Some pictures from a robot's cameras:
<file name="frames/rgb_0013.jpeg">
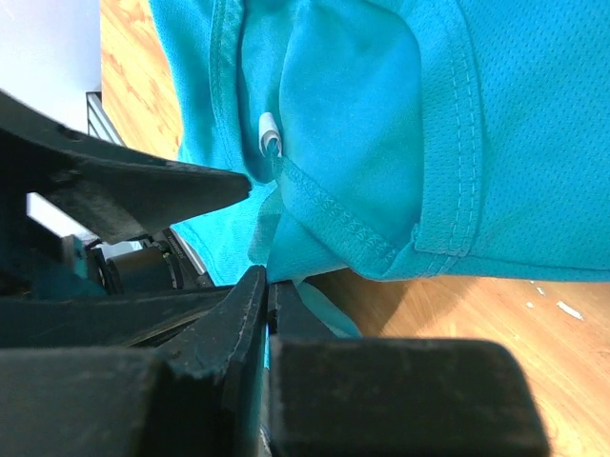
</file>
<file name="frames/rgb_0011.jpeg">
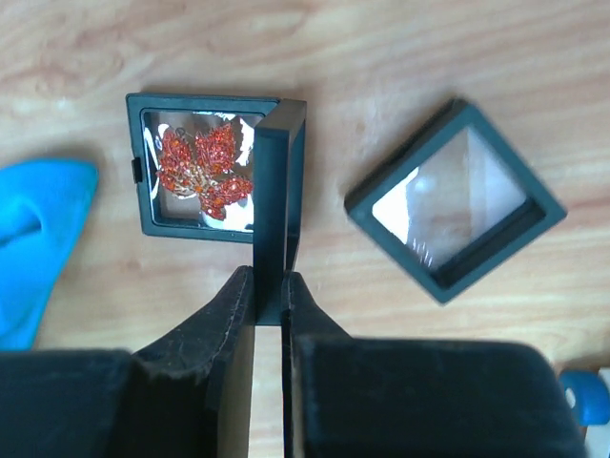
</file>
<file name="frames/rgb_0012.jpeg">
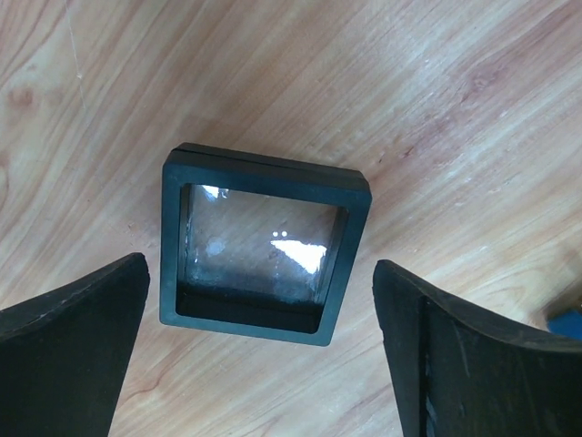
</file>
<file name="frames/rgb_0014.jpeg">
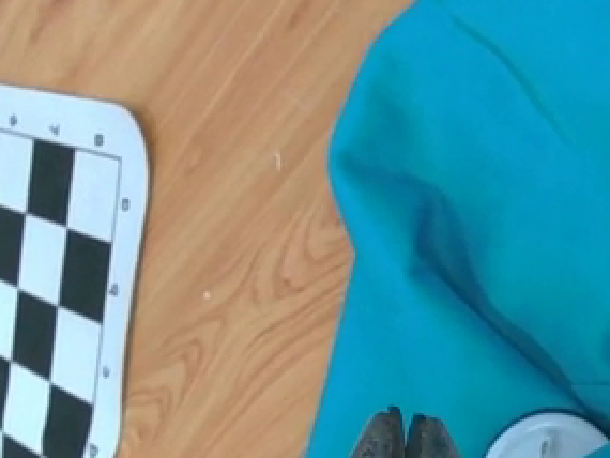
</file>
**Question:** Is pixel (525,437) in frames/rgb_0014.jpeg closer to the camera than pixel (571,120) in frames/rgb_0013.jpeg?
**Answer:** No

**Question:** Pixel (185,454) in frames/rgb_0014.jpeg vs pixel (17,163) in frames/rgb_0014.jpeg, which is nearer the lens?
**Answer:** Pixel (185,454) in frames/rgb_0014.jpeg

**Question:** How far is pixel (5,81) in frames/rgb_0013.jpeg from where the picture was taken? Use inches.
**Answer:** About 19.2 inches

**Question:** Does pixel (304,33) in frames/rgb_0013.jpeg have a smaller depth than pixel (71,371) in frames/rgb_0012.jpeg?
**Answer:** No

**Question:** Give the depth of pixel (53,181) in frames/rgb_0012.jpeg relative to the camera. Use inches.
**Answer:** About 5.9 inches

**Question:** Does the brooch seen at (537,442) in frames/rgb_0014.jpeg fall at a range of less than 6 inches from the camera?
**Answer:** No

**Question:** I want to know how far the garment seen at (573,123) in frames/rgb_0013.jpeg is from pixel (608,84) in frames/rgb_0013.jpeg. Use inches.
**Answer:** About 0.4 inches

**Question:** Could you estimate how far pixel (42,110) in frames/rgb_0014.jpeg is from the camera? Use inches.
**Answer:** About 18.2 inches

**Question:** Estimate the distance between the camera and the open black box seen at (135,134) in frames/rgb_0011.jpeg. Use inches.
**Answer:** About 7.1 inches

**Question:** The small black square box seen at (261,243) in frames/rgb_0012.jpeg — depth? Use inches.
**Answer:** About 6.3 inches

